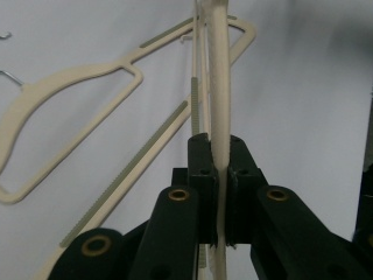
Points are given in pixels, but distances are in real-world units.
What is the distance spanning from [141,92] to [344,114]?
0.644ft

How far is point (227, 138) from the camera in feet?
0.291

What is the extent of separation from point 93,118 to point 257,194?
0.177 m

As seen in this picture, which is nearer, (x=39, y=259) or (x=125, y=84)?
(x=39, y=259)

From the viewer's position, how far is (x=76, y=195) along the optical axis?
186mm

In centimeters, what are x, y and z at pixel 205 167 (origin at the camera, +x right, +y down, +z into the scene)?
(0.7, 0.9, 8.6)

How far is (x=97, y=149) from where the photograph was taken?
0.204 meters

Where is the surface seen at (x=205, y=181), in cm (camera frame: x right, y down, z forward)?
(0.6, 1.3, 8.1)

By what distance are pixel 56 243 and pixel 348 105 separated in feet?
0.926

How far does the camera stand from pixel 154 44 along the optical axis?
26.2 centimetres

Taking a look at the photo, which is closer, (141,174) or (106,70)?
(141,174)

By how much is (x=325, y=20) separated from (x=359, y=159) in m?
0.185

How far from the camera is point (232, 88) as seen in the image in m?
0.252

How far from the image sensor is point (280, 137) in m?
0.226

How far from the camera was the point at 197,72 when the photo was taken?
25.0cm

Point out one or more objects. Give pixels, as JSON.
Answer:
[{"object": "cream plastic clothes hanger", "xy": [219, 88]}]

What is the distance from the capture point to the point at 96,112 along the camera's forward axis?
22.0 cm

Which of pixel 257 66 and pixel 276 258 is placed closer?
pixel 276 258
